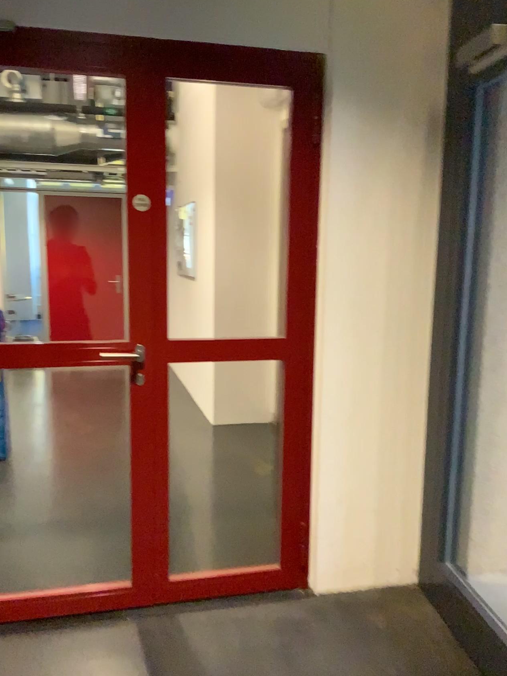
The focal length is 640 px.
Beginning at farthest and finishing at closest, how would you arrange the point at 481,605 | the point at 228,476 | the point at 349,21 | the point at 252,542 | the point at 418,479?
the point at 228,476, the point at 252,542, the point at 418,479, the point at 349,21, the point at 481,605

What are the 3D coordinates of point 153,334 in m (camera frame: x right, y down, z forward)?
(-0.38, -0.01, 2.46)

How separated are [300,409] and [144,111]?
131cm

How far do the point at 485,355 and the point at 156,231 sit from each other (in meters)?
1.46

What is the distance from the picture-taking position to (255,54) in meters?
2.41

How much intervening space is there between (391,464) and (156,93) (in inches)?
69.0

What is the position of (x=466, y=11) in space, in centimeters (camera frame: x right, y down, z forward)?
(74, -113, 226)

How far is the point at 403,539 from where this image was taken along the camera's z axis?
2806 millimetres

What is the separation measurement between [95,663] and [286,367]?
4.28 feet

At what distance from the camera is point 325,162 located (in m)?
2.52

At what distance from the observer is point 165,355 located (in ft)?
8.17

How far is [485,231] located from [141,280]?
1.40 metres

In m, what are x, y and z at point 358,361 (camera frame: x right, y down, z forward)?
(0.43, 0.10, 2.64)

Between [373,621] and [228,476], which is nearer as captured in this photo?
[373,621]

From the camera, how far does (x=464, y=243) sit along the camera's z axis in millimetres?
2434

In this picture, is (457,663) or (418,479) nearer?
(457,663)

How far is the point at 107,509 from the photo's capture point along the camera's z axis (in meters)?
3.52

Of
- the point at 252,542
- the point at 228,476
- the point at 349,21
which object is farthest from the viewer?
the point at 228,476

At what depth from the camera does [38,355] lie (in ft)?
7.70

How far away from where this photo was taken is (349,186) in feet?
8.33

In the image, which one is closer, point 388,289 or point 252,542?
point 388,289

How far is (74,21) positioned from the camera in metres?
2.22

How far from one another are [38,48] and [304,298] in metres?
1.32
